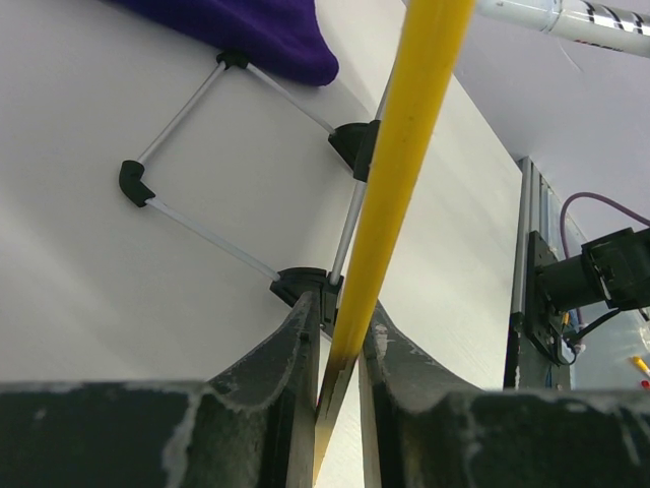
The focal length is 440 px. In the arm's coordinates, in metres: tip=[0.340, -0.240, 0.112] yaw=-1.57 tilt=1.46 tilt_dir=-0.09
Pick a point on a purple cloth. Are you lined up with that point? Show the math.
Purple cloth: at (263, 31)
Where the gripper would land if it went straight down: (199, 368)
Gap right in the image: about -0.004 m
Gap up in the image: about 0.246 m
Image right, in the arm's axes = (cos(yaw), sin(yaw)) = (cos(-1.57), sin(-1.57)) = (0.001, -1.000)
Image up, in the arm's axes = (-sin(yaw), cos(yaw)) = (1.000, 0.001)
Move = gap right * image right + gap up * image up = -0.004 * (0.001, -1.000) + 0.246 * (1.000, 0.001) = (0.246, 0.004) m
Goal = tip + move = (0.340, -0.240) + (0.246, 0.004) = (0.586, -0.236) m
Distance to move = sqrt(0.246^2 + 0.004^2) = 0.246 m
Lined up (within 0.02 m)? 0.246 >= 0.02, so no
